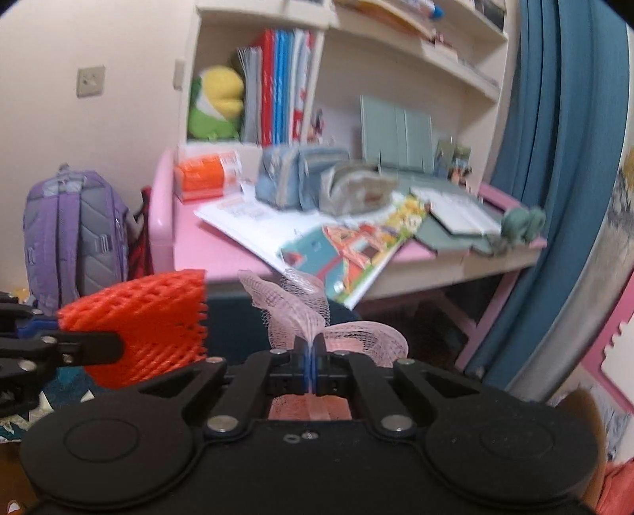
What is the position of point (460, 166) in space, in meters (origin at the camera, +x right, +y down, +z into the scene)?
(0.583, -0.410, 1.008)

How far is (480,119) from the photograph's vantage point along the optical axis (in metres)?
0.940

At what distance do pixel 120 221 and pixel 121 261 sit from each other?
0.348 ft

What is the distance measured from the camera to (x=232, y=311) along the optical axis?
12.08 inches

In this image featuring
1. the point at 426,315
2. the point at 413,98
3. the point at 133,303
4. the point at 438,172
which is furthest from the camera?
the point at 426,315

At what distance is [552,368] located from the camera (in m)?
0.758

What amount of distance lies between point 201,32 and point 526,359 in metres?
1.548

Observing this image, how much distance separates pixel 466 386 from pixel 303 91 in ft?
2.216

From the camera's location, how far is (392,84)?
82.9cm

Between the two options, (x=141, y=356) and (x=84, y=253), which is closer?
(x=141, y=356)

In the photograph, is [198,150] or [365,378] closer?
[365,378]

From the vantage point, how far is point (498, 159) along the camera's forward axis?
3.135 feet

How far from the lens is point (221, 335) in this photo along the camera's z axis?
31.5 cm

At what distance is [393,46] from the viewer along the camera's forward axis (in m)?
0.612

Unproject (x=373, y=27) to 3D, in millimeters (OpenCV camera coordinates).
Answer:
(157, -621, 554)

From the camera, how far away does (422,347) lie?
51.87 inches

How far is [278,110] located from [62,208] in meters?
0.602

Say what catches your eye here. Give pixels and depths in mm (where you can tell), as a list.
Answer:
- crumpled pink mesh net (293,309)
- purple backpack (71,234): 558 mm
- blue curtain (555,159)
- orange box (206,174): 514 mm
- pink desk (214,258): 370 mm
- open picture book (337,234): 419 mm
